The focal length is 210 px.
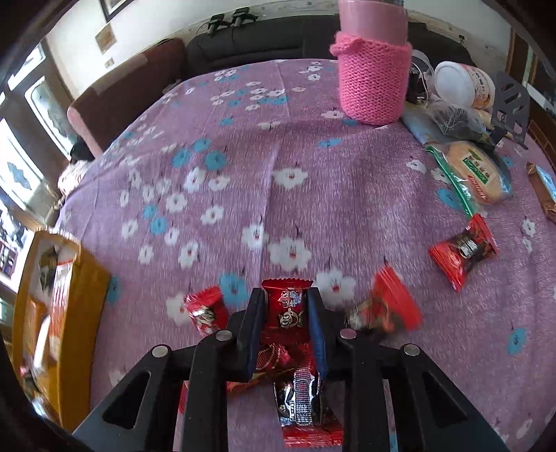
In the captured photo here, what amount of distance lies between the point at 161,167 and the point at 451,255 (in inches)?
10.62

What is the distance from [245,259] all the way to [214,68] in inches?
56.12

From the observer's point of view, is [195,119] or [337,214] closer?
[337,214]

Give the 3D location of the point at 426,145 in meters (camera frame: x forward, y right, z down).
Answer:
(0.169, 0.147, -0.097)

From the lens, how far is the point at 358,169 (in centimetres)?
15.8

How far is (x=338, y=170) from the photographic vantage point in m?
0.16

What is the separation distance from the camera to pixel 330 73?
10.98 inches

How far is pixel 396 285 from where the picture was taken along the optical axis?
97 millimetres

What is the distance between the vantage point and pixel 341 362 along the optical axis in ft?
0.21

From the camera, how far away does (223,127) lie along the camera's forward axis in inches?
9.24

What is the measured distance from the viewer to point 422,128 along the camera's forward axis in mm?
180

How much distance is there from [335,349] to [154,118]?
1.500ft

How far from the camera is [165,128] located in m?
0.27

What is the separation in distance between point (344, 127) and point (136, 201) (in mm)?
239

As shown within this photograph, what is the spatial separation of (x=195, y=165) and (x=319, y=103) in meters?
0.18

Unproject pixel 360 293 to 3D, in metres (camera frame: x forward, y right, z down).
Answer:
(0.122, 0.047, 0.033)

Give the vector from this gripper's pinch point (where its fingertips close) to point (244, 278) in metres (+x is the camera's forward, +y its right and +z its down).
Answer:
(0.007, -0.027, -0.011)

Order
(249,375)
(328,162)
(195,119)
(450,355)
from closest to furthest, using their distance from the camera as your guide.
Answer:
1. (249,375)
2. (450,355)
3. (328,162)
4. (195,119)

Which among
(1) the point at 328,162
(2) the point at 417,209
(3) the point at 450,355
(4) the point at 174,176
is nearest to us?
(3) the point at 450,355

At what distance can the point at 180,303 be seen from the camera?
0.13 meters

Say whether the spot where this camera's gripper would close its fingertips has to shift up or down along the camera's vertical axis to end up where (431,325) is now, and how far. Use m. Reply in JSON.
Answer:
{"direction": "down", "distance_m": 0.018}

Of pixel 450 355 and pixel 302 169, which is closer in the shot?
pixel 450 355

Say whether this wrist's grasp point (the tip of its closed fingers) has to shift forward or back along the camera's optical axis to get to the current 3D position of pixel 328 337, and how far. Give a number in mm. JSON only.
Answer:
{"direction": "back", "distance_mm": 54}

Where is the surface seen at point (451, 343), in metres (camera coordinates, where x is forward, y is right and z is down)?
(0.094, 0.110, 0.068)

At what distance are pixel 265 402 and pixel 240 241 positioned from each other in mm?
109

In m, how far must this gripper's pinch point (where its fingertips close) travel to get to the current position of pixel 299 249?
0.03
